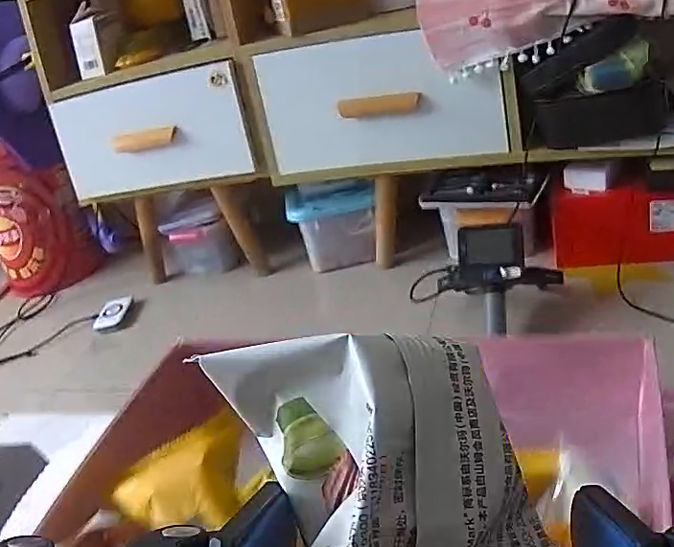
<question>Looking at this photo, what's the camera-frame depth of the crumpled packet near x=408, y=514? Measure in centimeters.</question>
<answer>Its depth is about 11.6 cm.</answer>
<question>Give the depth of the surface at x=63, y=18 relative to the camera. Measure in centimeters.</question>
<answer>Somewhere near 115.7 cm.</answer>
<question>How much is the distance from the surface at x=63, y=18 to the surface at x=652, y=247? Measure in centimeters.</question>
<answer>Close to 107.1 cm.</answer>
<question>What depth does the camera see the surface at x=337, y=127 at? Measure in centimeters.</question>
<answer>The depth is 106.4 cm.</answer>
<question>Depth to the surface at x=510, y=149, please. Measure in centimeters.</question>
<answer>Roughly 101.5 cm from the viewpoint.</answer>
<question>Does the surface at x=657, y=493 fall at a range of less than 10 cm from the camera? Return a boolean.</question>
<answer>false</answer>
